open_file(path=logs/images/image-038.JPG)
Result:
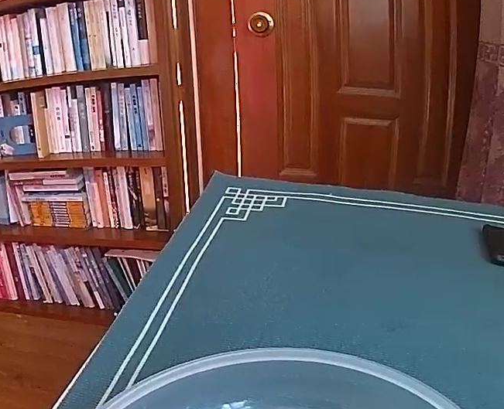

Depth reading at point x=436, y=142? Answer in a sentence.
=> I'd estimate 1.34 metres.
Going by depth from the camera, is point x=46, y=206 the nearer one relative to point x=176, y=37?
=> No.
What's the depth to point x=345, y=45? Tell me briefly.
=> 1.29 metres.
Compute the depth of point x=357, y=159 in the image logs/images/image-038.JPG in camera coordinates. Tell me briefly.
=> Estimated at 1.39 metres.
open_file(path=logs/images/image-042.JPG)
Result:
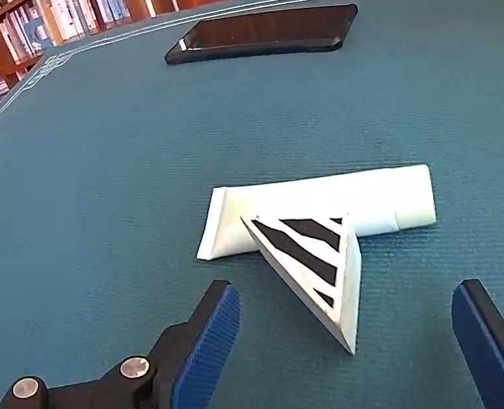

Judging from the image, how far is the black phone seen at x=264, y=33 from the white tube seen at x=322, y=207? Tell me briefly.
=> Around 0.22 metres.
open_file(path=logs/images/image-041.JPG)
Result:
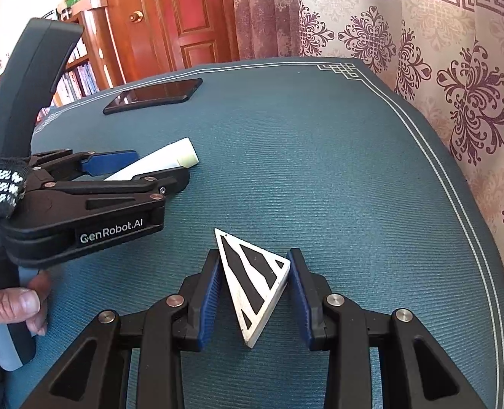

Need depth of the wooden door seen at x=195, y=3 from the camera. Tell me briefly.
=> Maybe 0.83 metres.
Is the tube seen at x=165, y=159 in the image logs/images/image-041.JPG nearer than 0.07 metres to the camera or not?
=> No.
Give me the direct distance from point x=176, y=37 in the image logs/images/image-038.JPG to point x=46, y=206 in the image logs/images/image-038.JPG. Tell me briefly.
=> ~0.69 metres
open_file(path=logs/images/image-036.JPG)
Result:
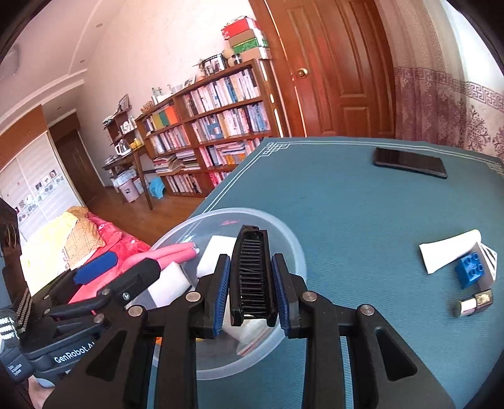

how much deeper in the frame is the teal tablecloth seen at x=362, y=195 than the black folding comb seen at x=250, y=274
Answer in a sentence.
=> The teal tablecloth seen at x=362, y=195 is farther by 0.15 metres.
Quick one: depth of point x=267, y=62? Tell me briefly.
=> Roughly 1.01 metres from the viewpoint.
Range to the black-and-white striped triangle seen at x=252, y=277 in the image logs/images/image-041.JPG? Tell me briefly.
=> Maybe 0.10 metres.
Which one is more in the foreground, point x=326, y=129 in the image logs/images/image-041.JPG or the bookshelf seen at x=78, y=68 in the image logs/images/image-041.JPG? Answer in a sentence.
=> It looks like point x=326, y=129 in the image logs/images/image-041.JPG is nearer.
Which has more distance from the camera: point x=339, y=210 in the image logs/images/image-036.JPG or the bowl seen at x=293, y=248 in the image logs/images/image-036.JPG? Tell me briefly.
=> Point x=339, y=210 in the image logs/images/image-036.JPG, I'd say.
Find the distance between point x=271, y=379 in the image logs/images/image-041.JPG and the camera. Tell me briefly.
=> Close to 0.09 metres.
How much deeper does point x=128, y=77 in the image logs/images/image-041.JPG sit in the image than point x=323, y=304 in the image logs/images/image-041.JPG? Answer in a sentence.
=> It's 1.04 metres farther away.
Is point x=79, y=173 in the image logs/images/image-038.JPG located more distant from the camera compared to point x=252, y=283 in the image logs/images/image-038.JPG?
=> Yes.
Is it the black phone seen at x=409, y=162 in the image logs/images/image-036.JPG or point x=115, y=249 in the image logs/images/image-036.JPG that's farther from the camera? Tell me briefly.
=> Point x=115, y=249 in the image logs/images/image-036.JPG, I'd say.
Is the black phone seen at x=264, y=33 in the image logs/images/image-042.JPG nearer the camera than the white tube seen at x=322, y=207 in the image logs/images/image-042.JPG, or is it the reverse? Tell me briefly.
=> Going with the white tube.
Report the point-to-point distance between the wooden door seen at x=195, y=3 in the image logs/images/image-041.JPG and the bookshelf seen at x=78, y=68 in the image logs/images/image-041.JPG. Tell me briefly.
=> About 0.76 metres, straight-line.
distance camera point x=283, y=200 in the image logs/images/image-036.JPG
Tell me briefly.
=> 0.32 metres.
